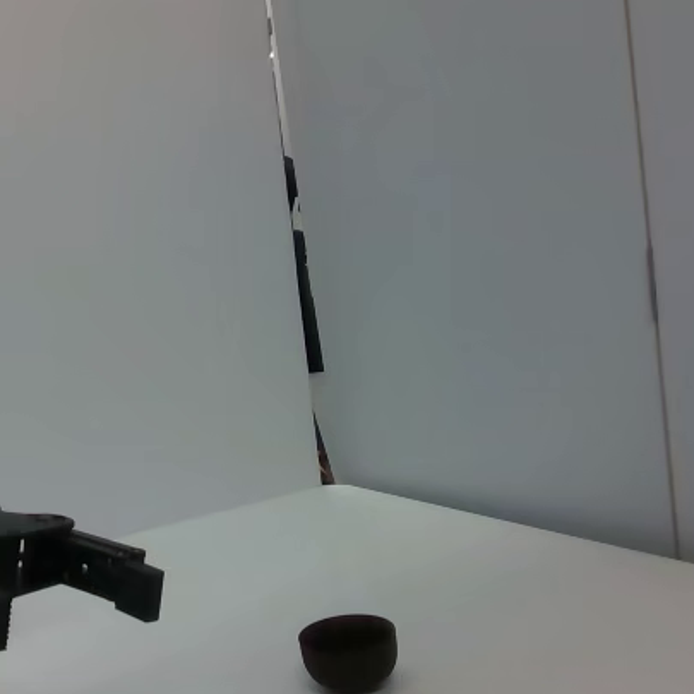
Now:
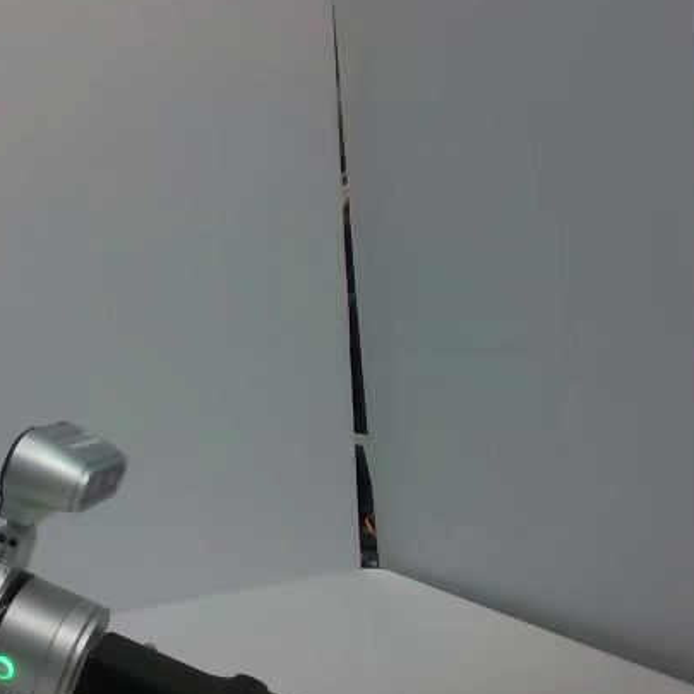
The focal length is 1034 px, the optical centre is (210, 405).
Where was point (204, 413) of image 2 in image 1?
[160, 346]
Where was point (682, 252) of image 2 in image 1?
[604, 152]
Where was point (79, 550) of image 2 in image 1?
[50, 486]
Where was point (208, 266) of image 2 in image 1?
[153, 202]
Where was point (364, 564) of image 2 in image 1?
[323, 482]
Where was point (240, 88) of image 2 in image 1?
[171, 23]
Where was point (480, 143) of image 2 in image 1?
[408, 63]
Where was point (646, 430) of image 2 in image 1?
[579, 323]
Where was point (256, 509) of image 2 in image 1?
[216, 435]
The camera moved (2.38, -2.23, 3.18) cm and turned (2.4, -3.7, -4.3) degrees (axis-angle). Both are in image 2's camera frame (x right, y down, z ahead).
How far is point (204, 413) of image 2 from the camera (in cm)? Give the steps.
Match in image 1: (160, 346)
Lens distortion: small
With the camera's turn undone = (160, 346) rotated by (-2.4, 3.7, 4.3) degrees = (230, 388)
Shift in x = 230 − 204 = 26 px
Pixels from centre = 230 − 210 = 20 px
Depth = (focal length × move right − pixels from centre × move ahead) ÷ shift = (1034 × 2.38 − 20 × 3.18) ÷ 26 = (2460.92 − 63.6) ÷ 26 = 2397.32 ÷ 26 = 92.2 cm
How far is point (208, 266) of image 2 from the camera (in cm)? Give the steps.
Match in image 1: (153, 202)
Lens distortion: small
With the camera's turn undone = (153, 202) rotated by (-2.4, 3.7, 4.3) degrees = (234, 246)
Shift in x = 234 − 208 = 26 px
Pixels from centre = 234 − 210 = 24 px
Depth = (focal length × move right − pixels from centre × move ahead) ÷ shift = (1034 × 2.38 − 24 × 3.18) ÷ 26 = (2460.92 − 76.32) ÷ 26 = 2384.6 ÷ 26 = 91.7 cm
